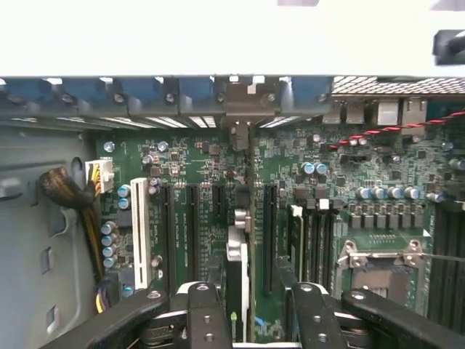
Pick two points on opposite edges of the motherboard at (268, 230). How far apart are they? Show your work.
Real size ≈ 27.2 cm
Edge pixels: (102, 242), (434, 219)
Size in pixels = √((434 − 102)² + (242 − 219)²) = 333 px
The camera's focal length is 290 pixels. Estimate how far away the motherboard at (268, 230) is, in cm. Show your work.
Distance from the camera = focal length × real size / size in pixels = 290 × 27.2 / 333 = 23.7 cm
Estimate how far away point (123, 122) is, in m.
0.156
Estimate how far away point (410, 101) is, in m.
0.195
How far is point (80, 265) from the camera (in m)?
0.210
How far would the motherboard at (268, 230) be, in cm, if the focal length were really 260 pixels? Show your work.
Distance from the camera = focal length × real size / size in pixels = 260 × 27.2 / 333 = 21.2 cm
